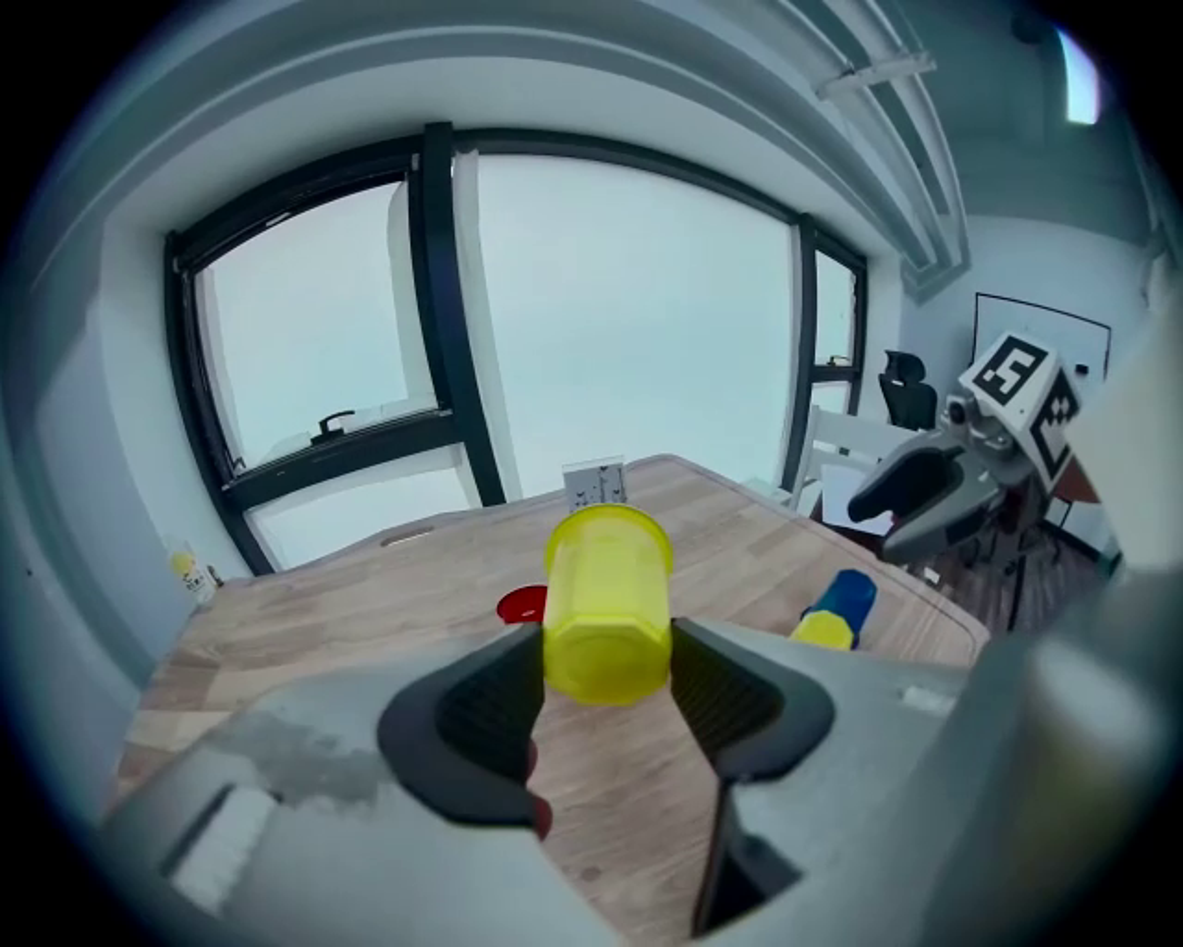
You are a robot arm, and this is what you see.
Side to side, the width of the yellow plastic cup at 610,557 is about 0.045 m.
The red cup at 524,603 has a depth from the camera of 0.272 m.
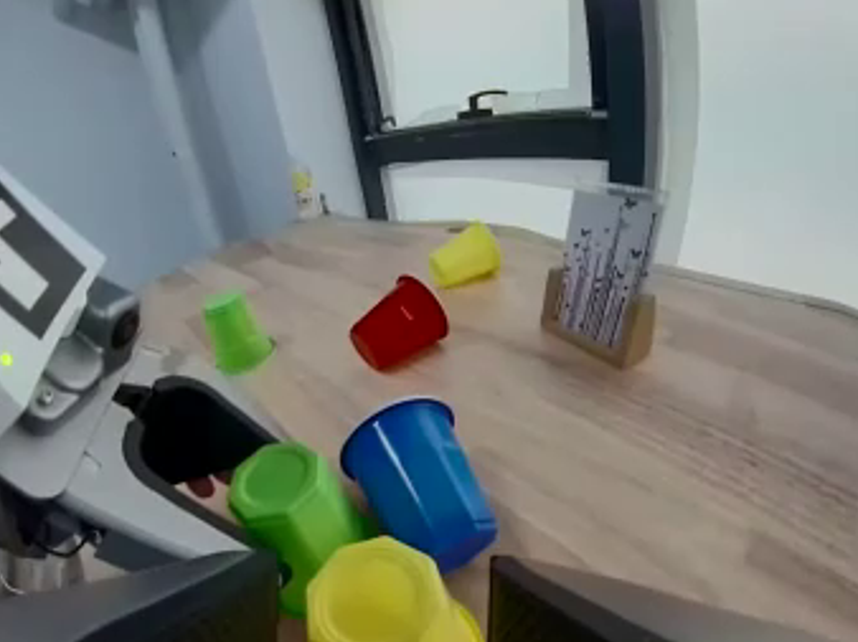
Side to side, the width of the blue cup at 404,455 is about 0.054 m.
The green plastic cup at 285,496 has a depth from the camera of 0.159 m.
